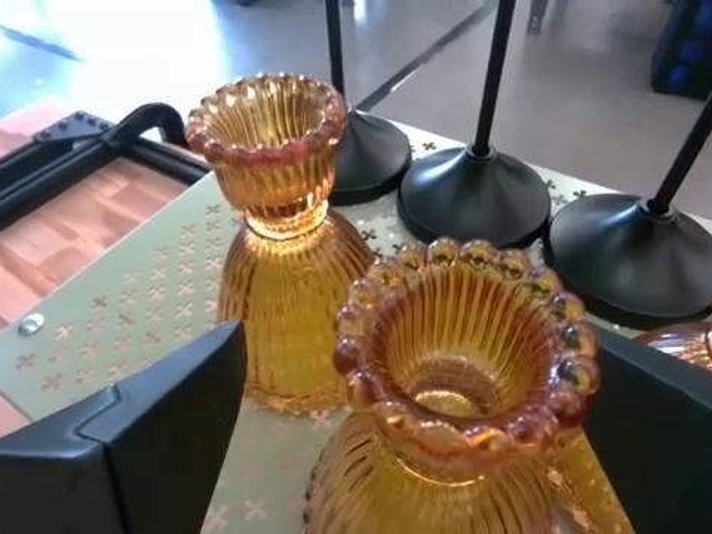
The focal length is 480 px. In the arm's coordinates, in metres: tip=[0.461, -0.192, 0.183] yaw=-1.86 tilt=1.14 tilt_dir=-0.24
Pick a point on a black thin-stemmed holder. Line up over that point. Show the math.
Black thin-stemmed holder: at (635, 258)
Going straight down, the gripper lands at: (411, 348)
Error right in the picture ≈ 0.086 m
Error up in the picture ≈ 0.063 m
Picture right, in the arm's axes = (cos(yaw), sin(yaw)) = (cos(-1.86), sin(-1.86)) = (-0.285, -0.958)
Picture up, in the arm's axes = (-sin(yaw), cos(yaw)) = (0.958, -0.285)
Move = error right × picture right + error up × picture up = 0.086 × (-0.285, -0.958) + 0.063 × (0.958, -0.285) = (0.036, -0.100) m
Target = tip + move = (0.461, -0.192) + (0.036, -0.100) = (0.497, -0.292) m
Distance to move = √(0.036² + (-0.100)²) = 0.106 m
Lined up before moving (within 0.02 m)? 0.106 ≥ 0.02, so no
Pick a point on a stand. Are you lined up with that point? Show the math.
Stand: at (373, 162)
Going straight down, the gripper lands at: (411, 348)
Error right in the picture ≈ -0.011 m
Error up in the picture ≈ 0.134 m
Picture right, in the arm's axes = (cos(yaw), sin(yaw)) = (cos(-1.86), sin(-1.86)) = (-0.285, -0.958)
Picture up, in the arm's axes = (-sin(yaw), cos(yaw)) = (0.958, -0.285)
Move = error right × picture right + error up × picture up = -0.011 × (-0.285, -0.958) + 0.134 × (0.958, -0.285) = (0.132, -0.028) m
Target = tip + move = (0.461, -0.192) + (0.132, -0.028) = (0.593, -0.220) m
Distance to move = √(0.132² + (-0.028)²) = 0.135 m
Lined up (within 0.02 m)? 0.135 ≥ 0.02, so no
